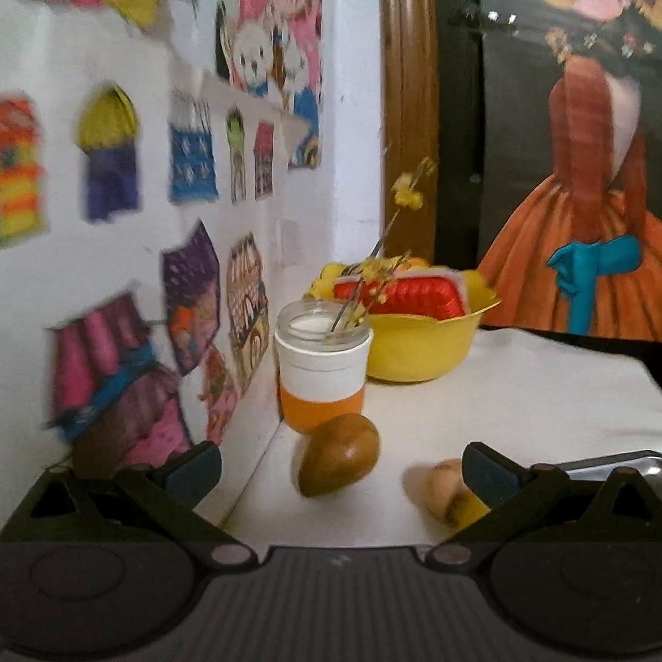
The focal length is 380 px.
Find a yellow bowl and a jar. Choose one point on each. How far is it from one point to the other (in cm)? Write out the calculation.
Yellow bowl: pixel (413, 348), depth ≈ 36.8 cm
Jar: pixel (322, 366), depth ≈ 30.1 cm
Gap in the image plane ≈ 8.7 cm
Depth gap = 36.8 - 30.1 = 6.7 cm
Total distance = √(gap in the image plane² + depth gap²) = √(8.7² + 6.7²) = 11.0 cm
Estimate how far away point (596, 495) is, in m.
0.07
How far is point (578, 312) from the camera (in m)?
0.73
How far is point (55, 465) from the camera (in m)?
0.10
